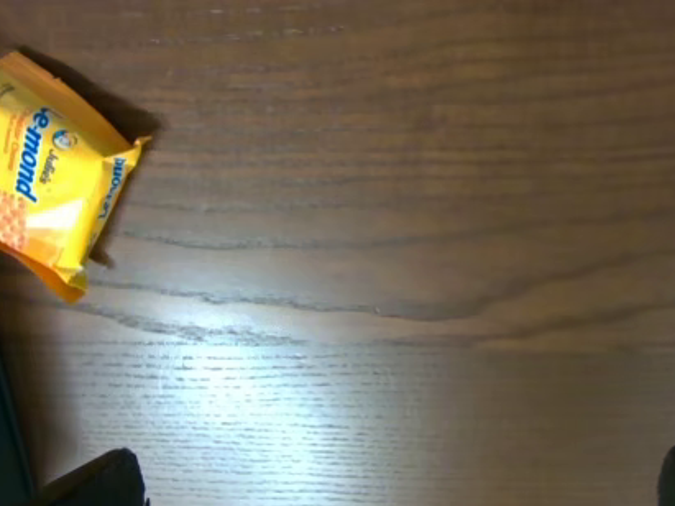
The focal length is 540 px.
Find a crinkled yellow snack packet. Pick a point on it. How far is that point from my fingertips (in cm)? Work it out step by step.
Where the fingertips would meet: at (391, 489), depth: about 9.5 cm
Crinkled yellow snack packet: at (53, 161), depth: about 20.1 cm
Ahead = object depth - fingertip depth = 20.1 - 9.5 = 10.6 cm
Right of the fingertips: about -12.9 cm
Down from the fingertips: about -8.5 cm
Total distance = sqrt(ahead^2 + right^2 + down^2) = sqrt(10.6^2 + (-12.9)^2 + (-8.5)^2) = 18.7 cm
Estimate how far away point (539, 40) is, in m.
0.202
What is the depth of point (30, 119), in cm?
19.8
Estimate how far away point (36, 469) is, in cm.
28.3
